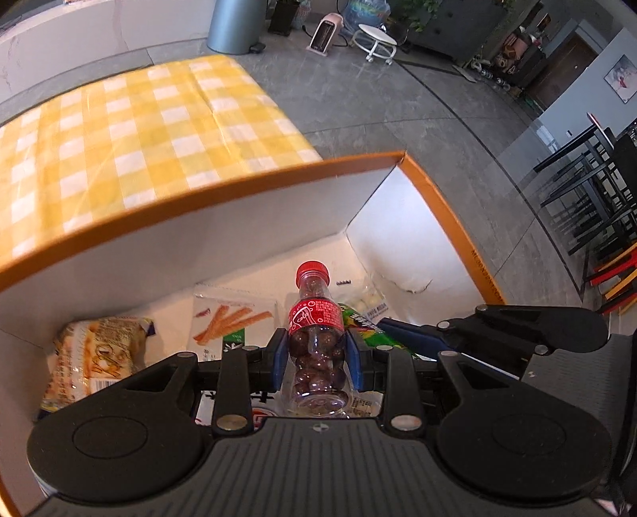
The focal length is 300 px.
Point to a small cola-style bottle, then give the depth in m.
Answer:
(317, 342), 0.129 m

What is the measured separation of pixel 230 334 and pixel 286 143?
0.699 feet

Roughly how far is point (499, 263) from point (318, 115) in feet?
3.05

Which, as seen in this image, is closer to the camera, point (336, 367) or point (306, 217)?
point (336, 367)

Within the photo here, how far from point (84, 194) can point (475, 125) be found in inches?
81.09

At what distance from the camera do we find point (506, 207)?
1255mm

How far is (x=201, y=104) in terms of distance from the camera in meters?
0.29

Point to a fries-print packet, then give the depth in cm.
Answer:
(231, 318), 21.1 cm

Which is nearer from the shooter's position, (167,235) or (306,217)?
(167,235)

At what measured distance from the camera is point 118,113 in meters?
0.25

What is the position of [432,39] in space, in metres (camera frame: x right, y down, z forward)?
(0.929, -1.836, 1.727)

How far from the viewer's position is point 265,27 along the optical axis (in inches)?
49.53

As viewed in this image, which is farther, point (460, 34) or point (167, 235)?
point (460, 34)

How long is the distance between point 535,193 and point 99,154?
7.134ft

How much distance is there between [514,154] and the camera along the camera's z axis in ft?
5.52

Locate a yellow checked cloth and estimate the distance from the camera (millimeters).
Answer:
[131,131], 246 millimeters

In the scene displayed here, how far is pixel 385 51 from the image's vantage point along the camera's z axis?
1442mm

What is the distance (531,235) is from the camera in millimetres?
1267

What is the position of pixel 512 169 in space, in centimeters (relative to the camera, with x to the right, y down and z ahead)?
(125.3, -62.5, 152.8)

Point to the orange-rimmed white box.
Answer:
[239,187]

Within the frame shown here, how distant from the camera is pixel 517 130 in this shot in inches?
81.91

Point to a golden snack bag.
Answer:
[96, 354]
